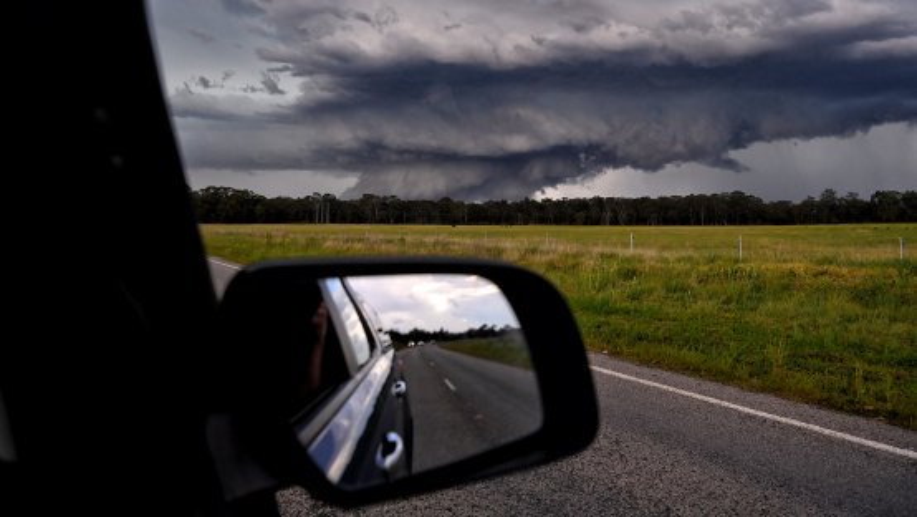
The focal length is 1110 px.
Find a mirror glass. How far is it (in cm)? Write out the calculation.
Location: (412, 376)
Endpoints: (293, 420), (525, 343)
Size in pixels = sqrt((525 - 293)^2 + (420 - 343)^2) = 244 px
Real size ≈ 15.9 cm
Depth = focal length * real size / size in pixels = 1110 * 15.9 / 244 = 72.3 cm
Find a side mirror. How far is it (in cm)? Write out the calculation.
Location: (394, 375)
Endpoints: (219, 385), (586, 368)
Size in pixels = sqrt((586 - 219)^2 + (385 - 368)^2) = 367 px
Real size ≈ 23.6 cm
Depth = focal length * real size / size in pixels = 1110 * 23.6 / 367 = 71.4 cm
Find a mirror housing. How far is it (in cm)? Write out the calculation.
Location: (268, 396)
Endpoints: (216, 386), (590, 373)
Size in pixels = sqrt((590 - 216)^2 + (386 - 373)^2) = 374 px
Real size ≈ 21.2 cm
Depth = focal length * real size / size in pixels = 1110 * 21.2 / 374 = 62.9 cm
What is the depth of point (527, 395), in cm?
73.4
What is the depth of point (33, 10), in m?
0.51
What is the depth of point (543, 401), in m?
0.73
